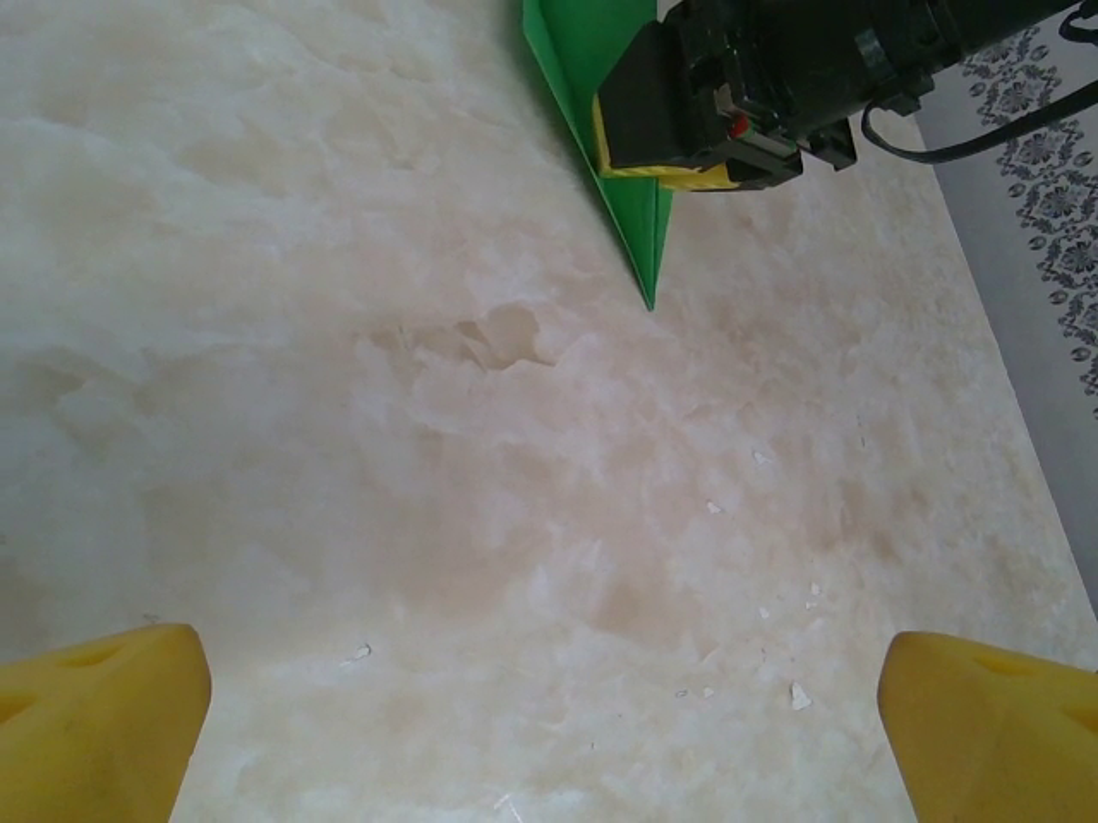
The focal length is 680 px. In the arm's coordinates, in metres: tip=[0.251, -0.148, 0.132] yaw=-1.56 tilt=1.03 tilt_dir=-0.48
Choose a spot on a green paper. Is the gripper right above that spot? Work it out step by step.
Green paper: pixel (577, 38)
Going straight down, the gripper lands at: (267, 681)
Gap right in the picture: about 0.088 m
Gap up in the picture: about 0.286 m
Picture right, in the arm's axes = (cos(yaw), sin(yaw)) = (cos(-1.56), sin(-1.56)) = (0.011, -1.000)
Picture up, in the arm's axes = (-sin(yaw), cos(yaw)) = (1.000, 0.011)
Move = gap right * picture right + gap up * picture up = 0.088 * (0.011, -1.000) + 0.286 * (1.000, 0.011) = (0.287, -0.085) m
New position = tip + move = (0.251, -0.148) + (0.287, -0.085) = (0.538, -0.233) m
Length of the move = sqrt(0.287^2 + (-0.085)^2) = 0.299 m
Lined up (within 0.02 m)? 0.299 >= 0.02, so no
